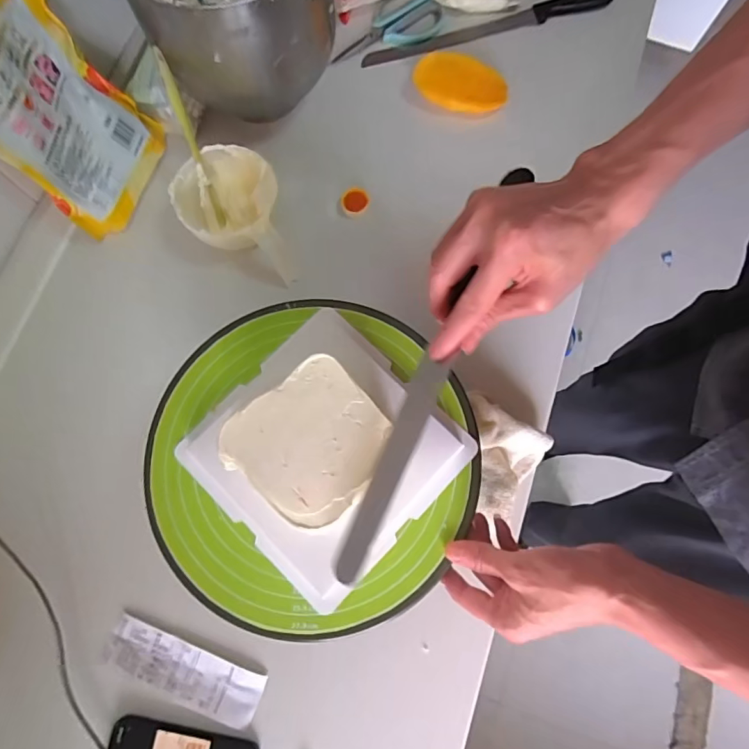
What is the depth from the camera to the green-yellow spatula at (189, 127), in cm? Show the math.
Opposite edges: (155, 47), (224, 226)
Real size across the line of sight: about 21.6 cm
Apparent size = sqrt((224 - 155)^2 + (226 - 47)^2) = 192 px
Focal length: about 490 px
Depth = focal length * real size / apparent size = 490 * 21.6 / 192 = 55.1 cm
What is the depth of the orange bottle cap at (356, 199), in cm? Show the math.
Opposite edges: (340, 200), (369, 200)
Real size across the line of sight: about 3.7 cm
Apparent size = 369 - 340 = 29 px
Depth = focal length * real size / apparent size = 490 * 3.7 / 29 = 62.5 cm
